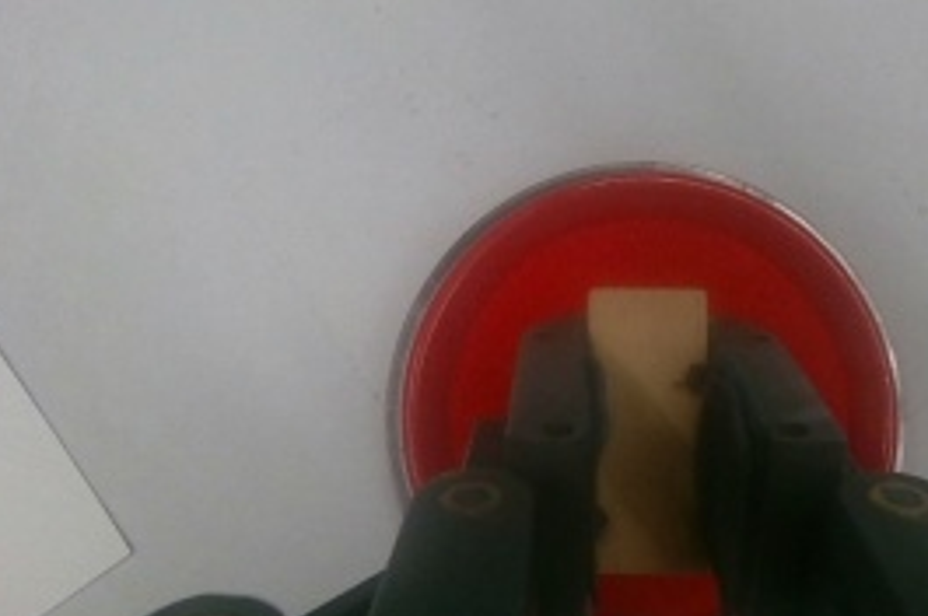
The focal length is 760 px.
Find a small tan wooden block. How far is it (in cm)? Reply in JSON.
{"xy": [646, 323], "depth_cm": 9.7}
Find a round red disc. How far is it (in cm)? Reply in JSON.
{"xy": [614, 229], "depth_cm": 12.1}
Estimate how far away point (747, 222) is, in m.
0.120
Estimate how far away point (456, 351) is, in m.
0.117
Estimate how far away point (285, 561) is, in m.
0.125
